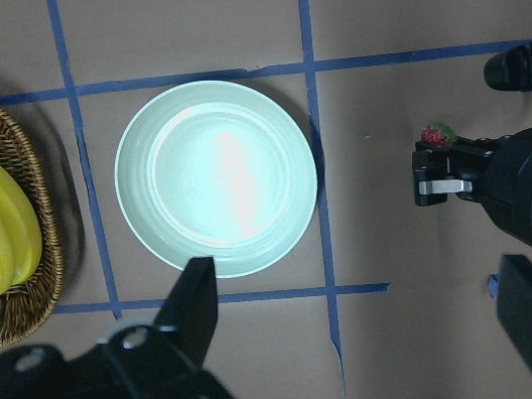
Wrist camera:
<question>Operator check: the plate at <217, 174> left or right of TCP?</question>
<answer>Left.</answer>
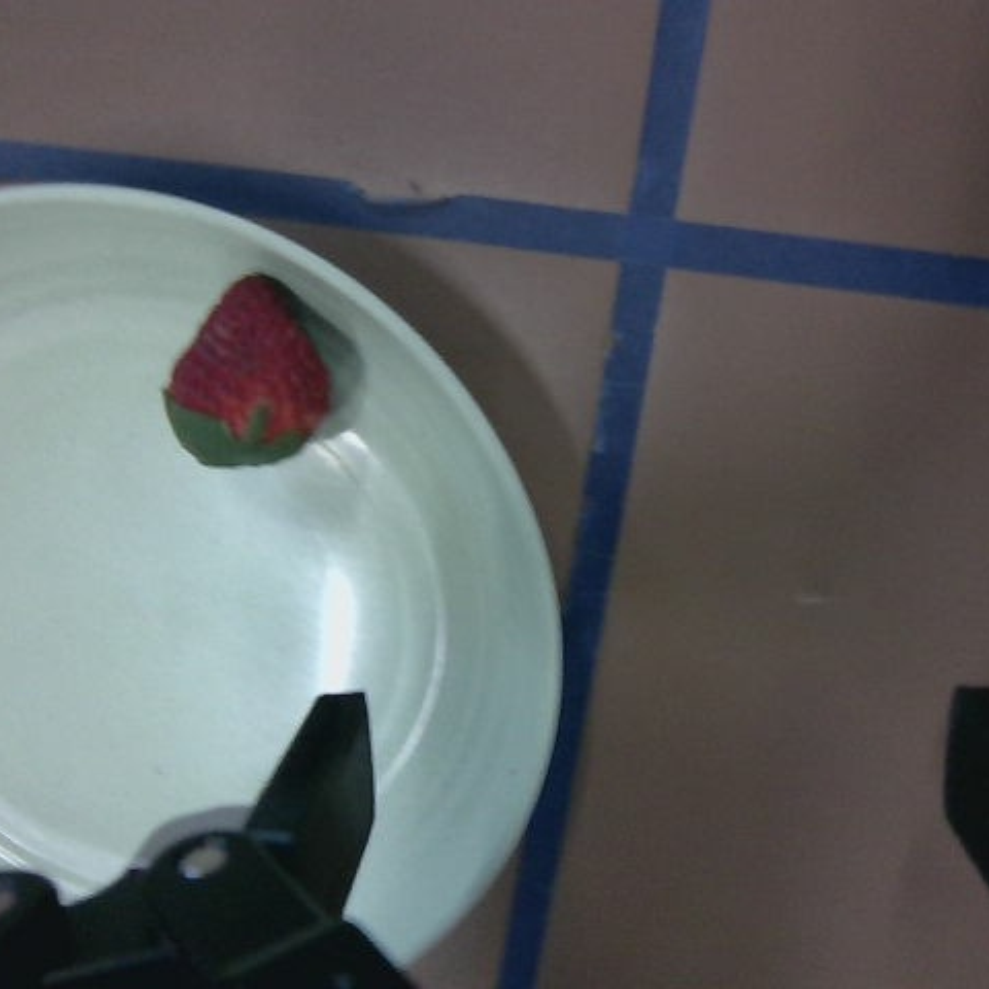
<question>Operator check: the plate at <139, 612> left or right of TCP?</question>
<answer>Left.</answer>
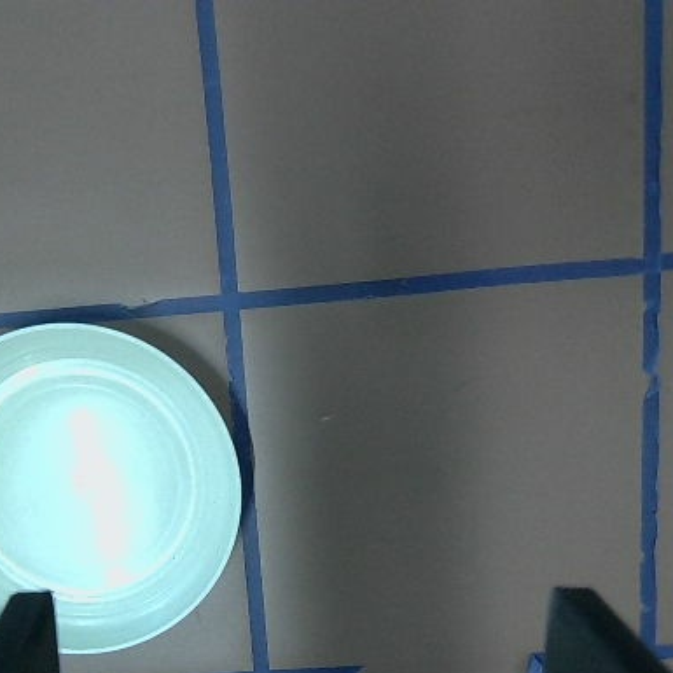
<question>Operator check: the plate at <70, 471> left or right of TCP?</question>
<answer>Left.</answer>
